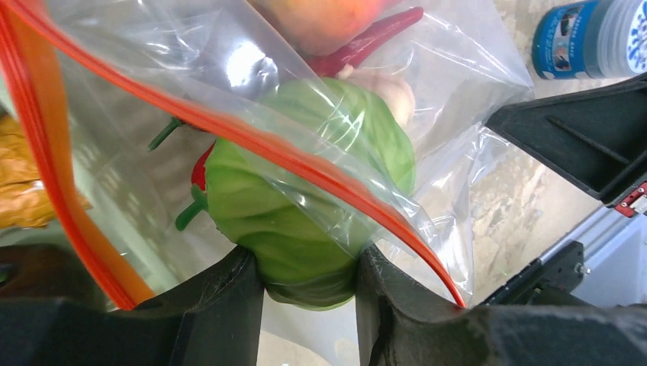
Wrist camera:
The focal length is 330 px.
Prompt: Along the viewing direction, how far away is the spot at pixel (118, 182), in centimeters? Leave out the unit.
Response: 17.4

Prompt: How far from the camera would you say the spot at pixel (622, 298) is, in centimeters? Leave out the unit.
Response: 53.7

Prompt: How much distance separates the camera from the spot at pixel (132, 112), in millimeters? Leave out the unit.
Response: 175

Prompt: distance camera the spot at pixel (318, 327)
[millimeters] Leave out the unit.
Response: 265

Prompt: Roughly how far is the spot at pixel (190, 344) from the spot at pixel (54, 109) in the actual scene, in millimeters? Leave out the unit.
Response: 109

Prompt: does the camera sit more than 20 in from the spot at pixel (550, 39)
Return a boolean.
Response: false

